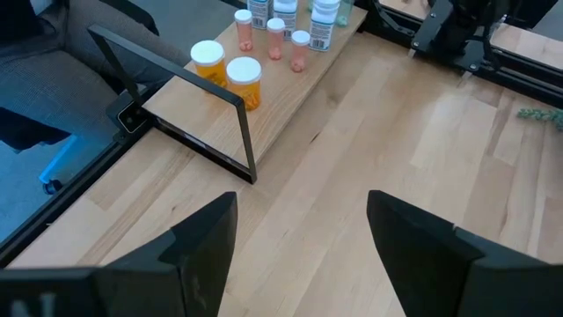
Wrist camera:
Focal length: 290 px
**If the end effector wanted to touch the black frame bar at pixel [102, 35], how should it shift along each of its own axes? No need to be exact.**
left: 0.20 meters; up: 0.07 meters; forward: 0.23 meters

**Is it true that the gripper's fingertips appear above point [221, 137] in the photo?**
no

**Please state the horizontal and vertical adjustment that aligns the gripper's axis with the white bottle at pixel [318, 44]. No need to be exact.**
right: 0.05 meters; up: 0.06 meters

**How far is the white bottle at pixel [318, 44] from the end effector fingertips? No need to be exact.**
0.43 meters

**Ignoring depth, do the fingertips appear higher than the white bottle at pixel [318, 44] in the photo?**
no

